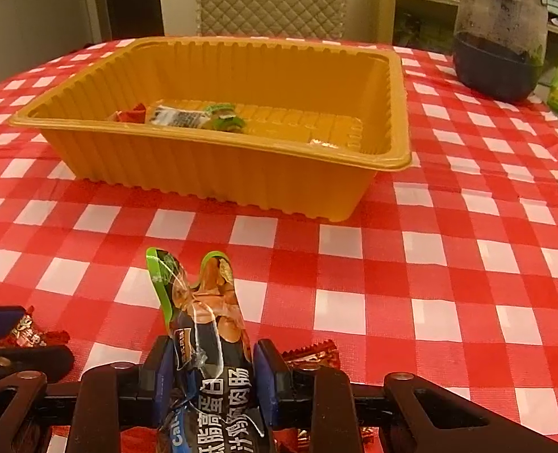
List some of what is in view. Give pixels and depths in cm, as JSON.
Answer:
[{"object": "red candy", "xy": [28, 333], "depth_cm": 17.8}, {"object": "long green-edged sausage snack pack", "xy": [208, 342], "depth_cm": 12.9}]

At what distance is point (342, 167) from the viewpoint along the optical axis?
0.765 feet

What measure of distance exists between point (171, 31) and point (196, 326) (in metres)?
1.498

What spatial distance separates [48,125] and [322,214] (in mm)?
191

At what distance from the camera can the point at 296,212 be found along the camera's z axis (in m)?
0.278

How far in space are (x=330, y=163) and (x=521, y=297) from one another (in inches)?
5.74

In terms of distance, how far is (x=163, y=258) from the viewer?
0.517ft

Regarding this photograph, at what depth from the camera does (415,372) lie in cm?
19.5

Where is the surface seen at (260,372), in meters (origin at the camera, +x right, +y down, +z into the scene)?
(-0.005, 0.041, 0.115)

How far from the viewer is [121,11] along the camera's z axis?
2.828m

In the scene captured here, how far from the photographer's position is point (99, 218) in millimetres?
275

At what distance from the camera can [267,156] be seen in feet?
0.784

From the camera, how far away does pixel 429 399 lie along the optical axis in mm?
81

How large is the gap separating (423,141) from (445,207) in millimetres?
98

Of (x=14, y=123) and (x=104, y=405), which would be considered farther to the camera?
(x=14, y=123)

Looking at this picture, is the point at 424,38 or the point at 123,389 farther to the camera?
the point at 424,38

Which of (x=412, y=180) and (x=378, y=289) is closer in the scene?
(x=378, y=289)

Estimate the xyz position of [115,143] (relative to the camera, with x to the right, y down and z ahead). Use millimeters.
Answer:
(-107, -56, 261)
